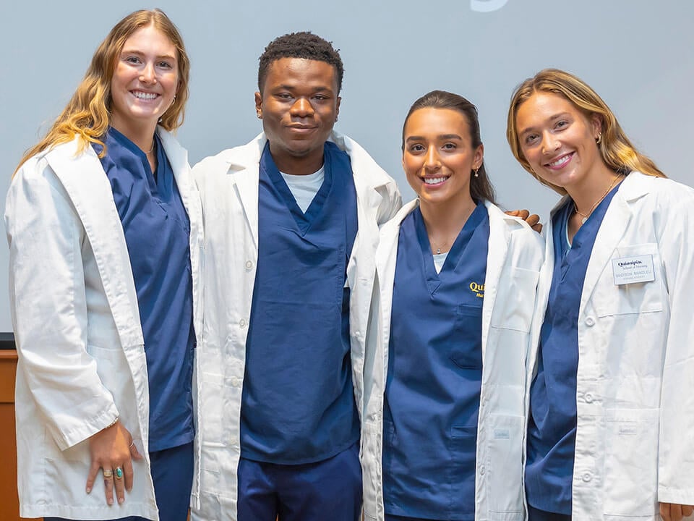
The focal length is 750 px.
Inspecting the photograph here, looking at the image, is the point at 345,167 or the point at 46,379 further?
the point at 345,167

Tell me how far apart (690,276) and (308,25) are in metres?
1.54

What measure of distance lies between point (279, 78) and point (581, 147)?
741 mm

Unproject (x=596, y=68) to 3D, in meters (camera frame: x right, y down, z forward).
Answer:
(0.83, -0.64, 2.49)

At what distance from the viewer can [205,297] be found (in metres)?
1.80

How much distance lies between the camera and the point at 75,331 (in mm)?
1493

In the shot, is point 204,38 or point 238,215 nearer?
point 238,215

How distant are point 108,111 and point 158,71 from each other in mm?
147

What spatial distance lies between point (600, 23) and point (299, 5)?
1.00 metres

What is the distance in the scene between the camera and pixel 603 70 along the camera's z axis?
8.19 feet

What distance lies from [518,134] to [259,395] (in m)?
0.86

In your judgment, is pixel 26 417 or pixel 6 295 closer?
pixel 26 417

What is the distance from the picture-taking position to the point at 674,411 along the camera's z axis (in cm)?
144

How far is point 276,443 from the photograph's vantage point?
5.72 ft

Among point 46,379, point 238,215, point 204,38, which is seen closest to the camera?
point 46,379

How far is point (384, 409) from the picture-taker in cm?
175

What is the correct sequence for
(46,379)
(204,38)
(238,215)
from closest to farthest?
(46,379)
(238,215)
(204,38)

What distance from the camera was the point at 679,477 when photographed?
143 centimetres

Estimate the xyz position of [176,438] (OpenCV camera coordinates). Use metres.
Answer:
(-0.38, 0.39, 1.67)

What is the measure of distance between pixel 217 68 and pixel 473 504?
5.26 feet

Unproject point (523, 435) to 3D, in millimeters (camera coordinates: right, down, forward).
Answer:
(397, 394, 1687)

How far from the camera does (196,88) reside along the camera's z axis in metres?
2.49

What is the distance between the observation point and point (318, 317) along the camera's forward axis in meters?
1.79
